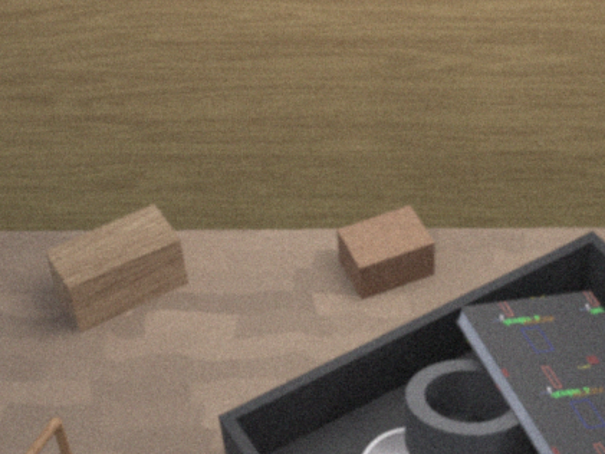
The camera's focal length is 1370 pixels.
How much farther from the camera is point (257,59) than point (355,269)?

About 0.31 metres.

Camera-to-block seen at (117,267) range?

About 1.31 metres.

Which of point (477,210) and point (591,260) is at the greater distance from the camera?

Point (477,210).

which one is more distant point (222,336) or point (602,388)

Point (222,336).

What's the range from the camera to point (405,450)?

About 1.20 metres.

